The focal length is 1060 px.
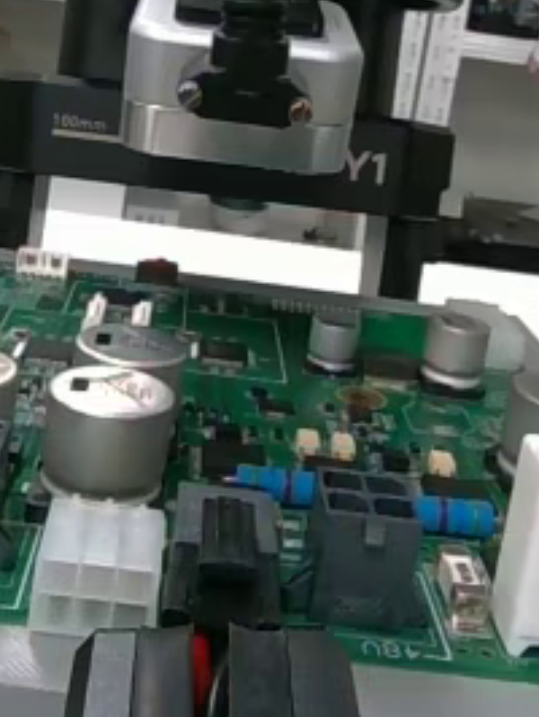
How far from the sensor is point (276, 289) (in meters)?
0.268

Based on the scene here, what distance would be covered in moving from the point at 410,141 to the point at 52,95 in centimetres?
8.3

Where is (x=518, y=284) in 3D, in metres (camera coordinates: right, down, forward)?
(0.202, -0.062, 0.865)

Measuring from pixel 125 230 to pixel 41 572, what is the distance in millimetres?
721

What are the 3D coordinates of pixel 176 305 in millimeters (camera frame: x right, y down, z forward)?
(-21, -12, 243)

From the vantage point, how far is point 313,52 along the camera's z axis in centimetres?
17.3

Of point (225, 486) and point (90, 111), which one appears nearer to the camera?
point (225, 486)

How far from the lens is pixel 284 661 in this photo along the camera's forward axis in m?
0.111

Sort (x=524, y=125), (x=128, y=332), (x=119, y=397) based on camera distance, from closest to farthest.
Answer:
1. (x=119, y=397)
2. (x=128, y=332)
3. (x=524, y=125)

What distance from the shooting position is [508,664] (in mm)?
139

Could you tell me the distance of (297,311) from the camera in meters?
0.254

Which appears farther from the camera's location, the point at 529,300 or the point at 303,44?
the point at 529,300

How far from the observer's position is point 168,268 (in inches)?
10.08

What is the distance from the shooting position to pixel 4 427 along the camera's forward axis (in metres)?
0.148

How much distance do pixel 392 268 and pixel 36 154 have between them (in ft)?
0.299

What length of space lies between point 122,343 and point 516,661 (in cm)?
7.7

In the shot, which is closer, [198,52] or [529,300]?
[198,52]

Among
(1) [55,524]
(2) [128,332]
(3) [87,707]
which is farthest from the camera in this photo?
(2) [128,332]

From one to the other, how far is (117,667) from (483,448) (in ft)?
0.353

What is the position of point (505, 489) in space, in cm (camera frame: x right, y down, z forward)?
(3.9, 2.1, 18.5)

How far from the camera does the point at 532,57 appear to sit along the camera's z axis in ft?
8.169

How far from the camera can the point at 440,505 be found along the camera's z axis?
6.61 inches
